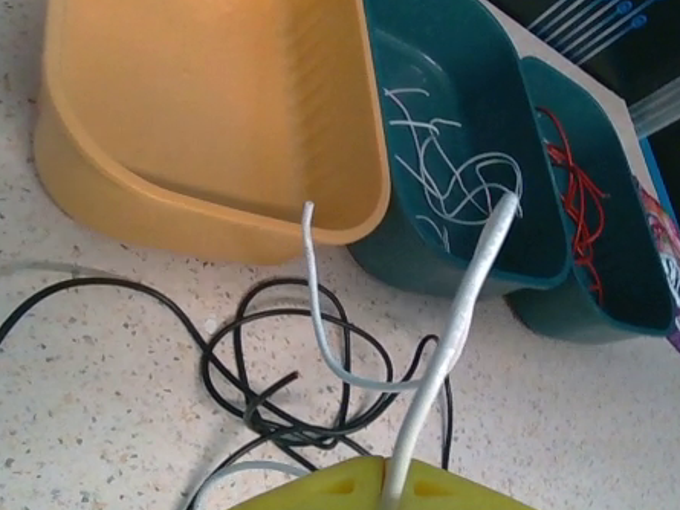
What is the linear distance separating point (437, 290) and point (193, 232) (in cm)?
17.1

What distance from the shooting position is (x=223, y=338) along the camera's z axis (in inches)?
11.35

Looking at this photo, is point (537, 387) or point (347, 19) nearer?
point (347, 19)

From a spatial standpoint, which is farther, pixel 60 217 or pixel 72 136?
pixel 60 217

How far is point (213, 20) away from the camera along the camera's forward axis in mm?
365

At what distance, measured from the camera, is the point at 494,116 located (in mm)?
469

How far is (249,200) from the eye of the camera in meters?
0.328

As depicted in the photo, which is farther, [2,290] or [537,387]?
[537,387]

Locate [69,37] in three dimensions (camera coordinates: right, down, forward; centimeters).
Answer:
(-13.0, -10.5, 29.5)

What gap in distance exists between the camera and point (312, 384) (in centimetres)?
31.0

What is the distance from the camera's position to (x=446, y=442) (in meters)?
0.349

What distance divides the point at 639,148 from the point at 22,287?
79.4 cm

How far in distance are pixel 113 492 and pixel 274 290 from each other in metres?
0.125

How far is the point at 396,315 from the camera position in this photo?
0.369 meters

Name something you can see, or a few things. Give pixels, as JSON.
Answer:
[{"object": "tangled black cable", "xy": [254, 399]}, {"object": "white cable", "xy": [460, 312]}]

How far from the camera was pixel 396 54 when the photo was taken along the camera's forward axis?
0.476 meters

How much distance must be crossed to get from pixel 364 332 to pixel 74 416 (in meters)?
0.156

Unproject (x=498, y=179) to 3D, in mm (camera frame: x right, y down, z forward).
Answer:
(122, -58, 453)
